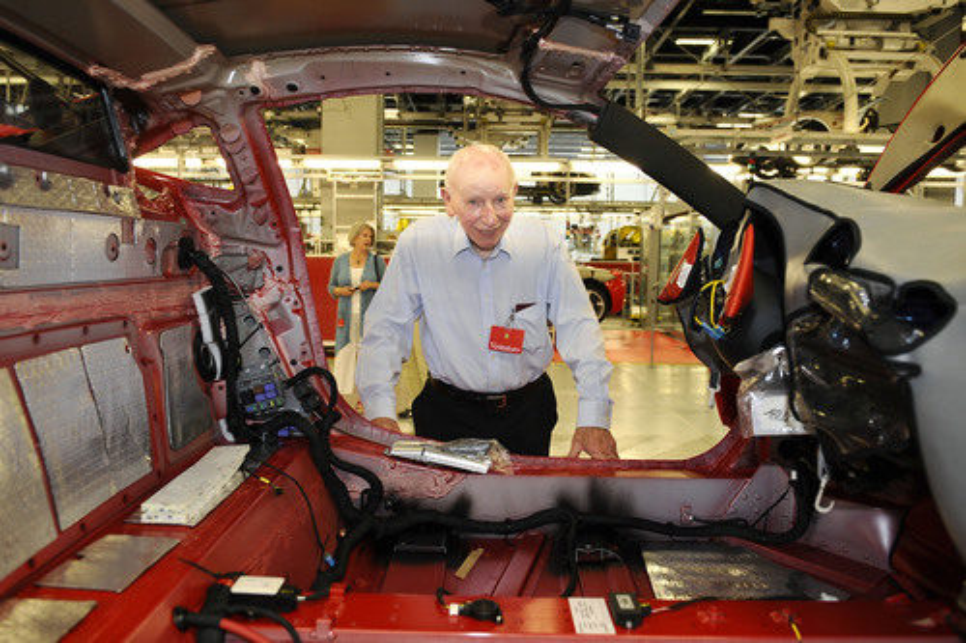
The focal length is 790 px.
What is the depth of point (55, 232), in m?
1.201
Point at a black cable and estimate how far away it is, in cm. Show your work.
Position in the image: (217, 323)
Edge pixels: (190, 238), (248, 439)
Span in pixels = sqrt((248 - 190)^2 + (439 - 238)^2) = 209 px
Actual span ≈ 41.6 cm
Distance from the camera = focal length * actual span / span in pixels = 790 * 41.6 / 209 = 157.2 cm
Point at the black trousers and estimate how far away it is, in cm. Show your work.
Position in the image: (489, 418)
Edge pixels: (414, 412), (555, 419)
Span in pixels = sqrt((555 - 414)^2 + (419 - 412)^2) = 141 px
Actual span ≈ 37.5 cm
Distance from the camera = focal length * actual span / span in pixels = 790 * 37.5 / 141 = 210.1 cm
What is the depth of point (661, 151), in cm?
147.1
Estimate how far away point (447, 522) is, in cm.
151.6
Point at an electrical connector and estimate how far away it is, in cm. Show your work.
Position in the image: (478, 611)
Edge pixels: (449, 607), (501, 613)
Span in pixels = sqrt((501 - 449)^2 + (613 - 607)^2) = 52 px
Actual span ≈ 7.2 cm
Distance from the camera = focal length * actual span / span in pixels = 790 * 7.2 / 52 = 109.4 cm
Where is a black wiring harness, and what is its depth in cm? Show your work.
Position in the image: (418, 518)
Edge pixels: (232, 431), (800, 535)
Span in pixels = sqrt((800 - 232)^2 + (535 - 431)^2) = 577 px
Actual span ≈ 111.4 cm
Distance from the camera = focal length * actual span / span in pixels = 790 * 111.4 / 577 = 152.5 cm
